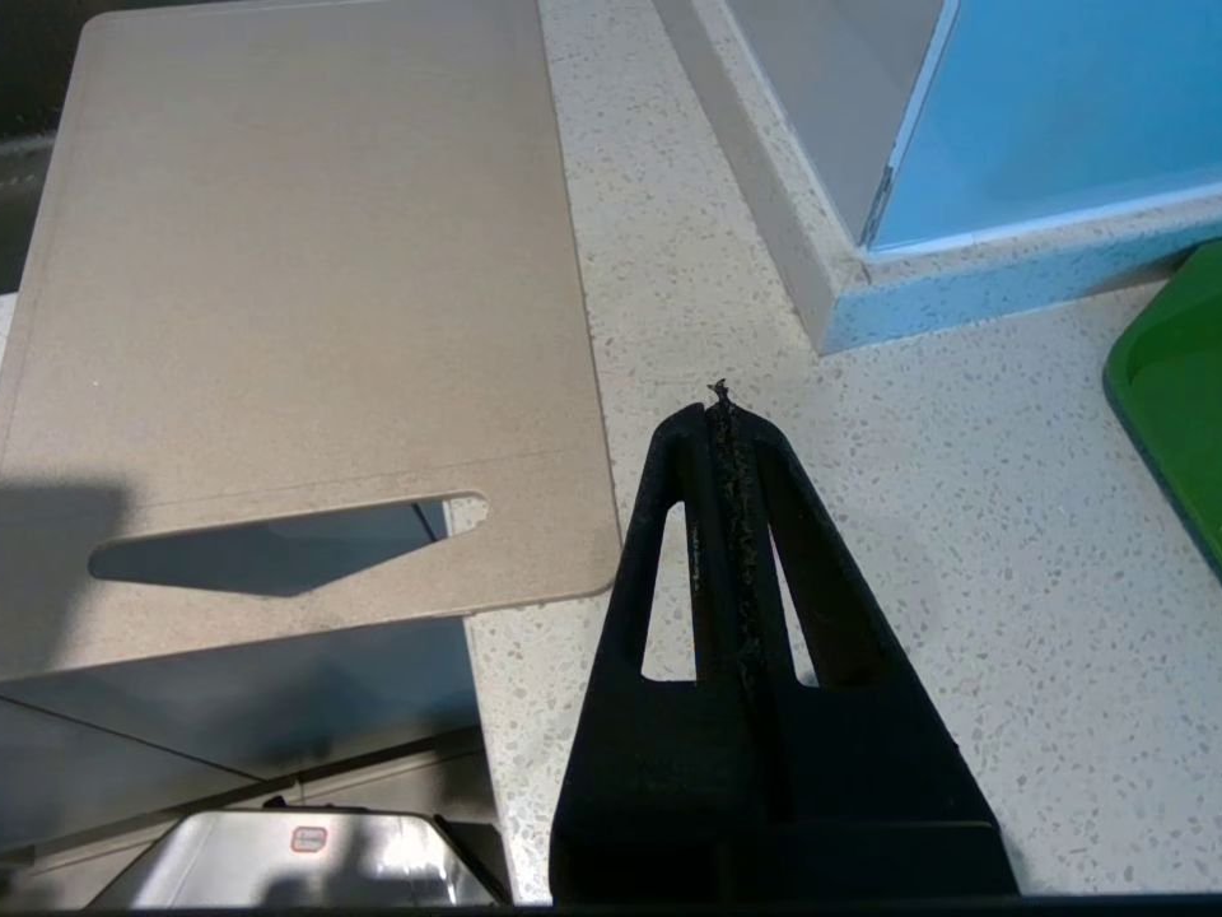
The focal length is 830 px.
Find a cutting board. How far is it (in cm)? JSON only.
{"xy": [298, 341], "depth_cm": 35.1}
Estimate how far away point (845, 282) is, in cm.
32.9
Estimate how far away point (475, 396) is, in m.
0.338
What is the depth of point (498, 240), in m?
0.379
